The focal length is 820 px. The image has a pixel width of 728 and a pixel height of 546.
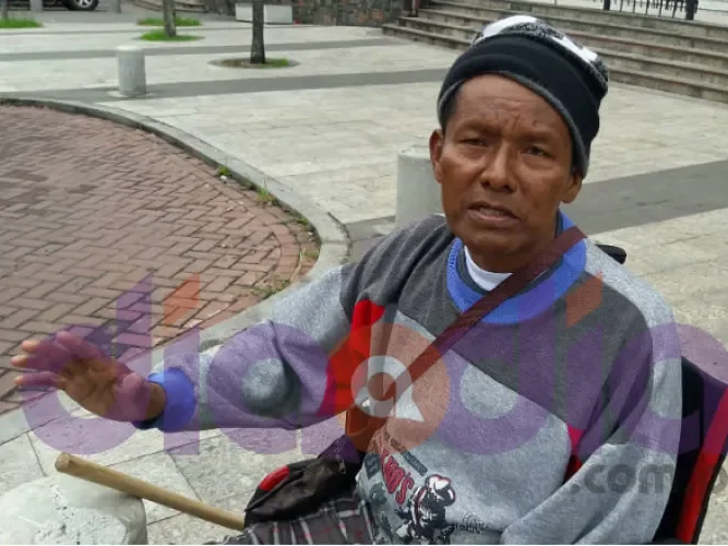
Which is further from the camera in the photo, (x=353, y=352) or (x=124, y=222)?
(x=124, y=222)

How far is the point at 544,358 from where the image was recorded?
4.98ft

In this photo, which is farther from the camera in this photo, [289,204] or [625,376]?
[289,204]

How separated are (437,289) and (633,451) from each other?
0.51 m

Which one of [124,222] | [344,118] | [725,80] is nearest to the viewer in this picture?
[124,222]

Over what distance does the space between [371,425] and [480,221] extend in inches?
23.9

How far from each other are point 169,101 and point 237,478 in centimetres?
806

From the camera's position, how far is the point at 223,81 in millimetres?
11962

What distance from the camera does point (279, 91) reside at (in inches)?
444

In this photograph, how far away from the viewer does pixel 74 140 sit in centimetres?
842

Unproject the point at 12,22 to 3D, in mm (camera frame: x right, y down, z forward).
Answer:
(-7657, -5463, 18103)

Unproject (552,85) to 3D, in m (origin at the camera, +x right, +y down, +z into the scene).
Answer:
(0.34, -0.33, 1.45)

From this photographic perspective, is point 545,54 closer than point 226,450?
Yes

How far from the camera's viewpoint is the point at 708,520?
2817mm

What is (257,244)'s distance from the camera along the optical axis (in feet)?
18.4

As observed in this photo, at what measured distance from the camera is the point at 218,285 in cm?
487

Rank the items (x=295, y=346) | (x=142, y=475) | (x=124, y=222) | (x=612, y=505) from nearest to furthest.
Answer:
(x=612, y=505)
(x=295, y=346)
(x=142, y=475)
(x=124, y=222)

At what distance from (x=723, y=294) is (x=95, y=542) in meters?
4.22

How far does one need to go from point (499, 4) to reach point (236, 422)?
16.3m

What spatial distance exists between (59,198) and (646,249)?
14.7 feet

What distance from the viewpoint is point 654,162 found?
8044 mm

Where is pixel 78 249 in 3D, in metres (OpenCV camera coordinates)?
(-1.87, -0.15, 5.43)

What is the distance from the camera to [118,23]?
19944mm
